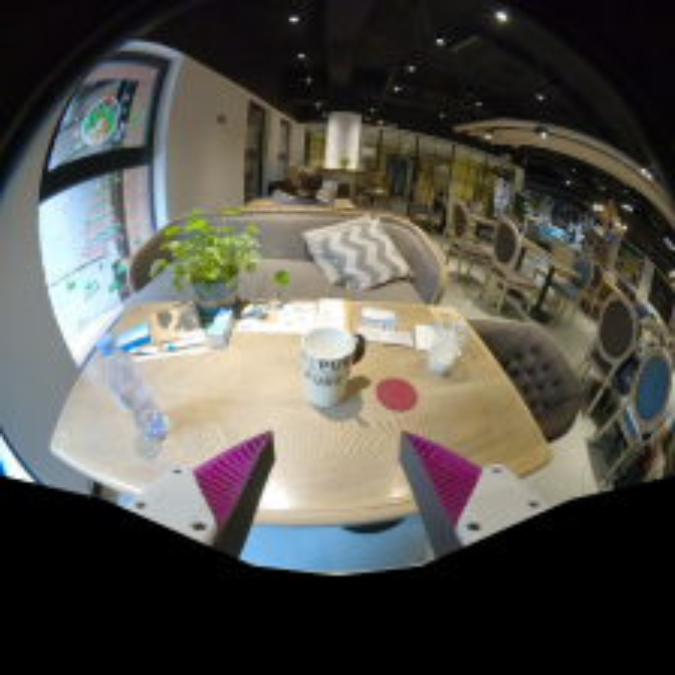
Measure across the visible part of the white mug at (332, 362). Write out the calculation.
Real size ≈ 13.9 cm
Endpoints: (332, 329), (332, 405)
Apparent size = 405 - 329 = 76 px
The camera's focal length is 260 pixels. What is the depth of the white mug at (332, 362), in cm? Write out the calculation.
Distance from the camera = focal length * real size / apparent size = 260 * 13.9 / 76 = 47.6 cm
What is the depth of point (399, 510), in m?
0.33
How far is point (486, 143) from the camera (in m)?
4.06
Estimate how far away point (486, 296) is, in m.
2.76
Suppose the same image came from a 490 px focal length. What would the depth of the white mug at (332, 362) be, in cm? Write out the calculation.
Distance from the camera = focal length * real size / apparent size = 490 * 13.9 / 76 = 89.6 cm
